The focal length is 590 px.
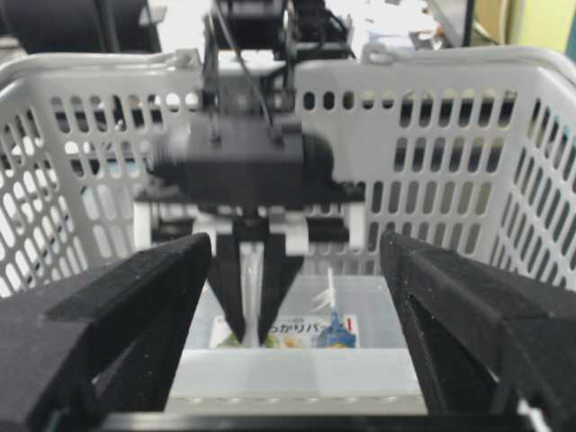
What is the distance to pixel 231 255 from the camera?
322mm

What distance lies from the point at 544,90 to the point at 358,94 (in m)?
0.124

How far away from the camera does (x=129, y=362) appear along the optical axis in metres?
0.123

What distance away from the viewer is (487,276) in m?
0.107

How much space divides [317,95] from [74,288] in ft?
1.091

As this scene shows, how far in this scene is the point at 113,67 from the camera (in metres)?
0.408

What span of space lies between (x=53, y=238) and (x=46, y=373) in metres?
0.401

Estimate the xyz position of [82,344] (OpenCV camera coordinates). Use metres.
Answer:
(-0.029, 0.017, 0.083)

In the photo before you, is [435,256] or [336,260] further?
[336,260]

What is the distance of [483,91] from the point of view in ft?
1.346

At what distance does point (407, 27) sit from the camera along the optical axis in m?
0.966

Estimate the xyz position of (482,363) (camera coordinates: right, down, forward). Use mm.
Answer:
(31, 22, 92)

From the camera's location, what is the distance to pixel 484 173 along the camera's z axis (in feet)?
1.467

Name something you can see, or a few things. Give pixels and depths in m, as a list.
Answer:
- container (297, 361): 0.218 m

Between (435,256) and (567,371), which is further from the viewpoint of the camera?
(435,256)

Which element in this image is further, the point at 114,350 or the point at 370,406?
the point at 370,406

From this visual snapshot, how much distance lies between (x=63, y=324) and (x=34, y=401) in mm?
12

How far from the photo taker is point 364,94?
412 millimetres
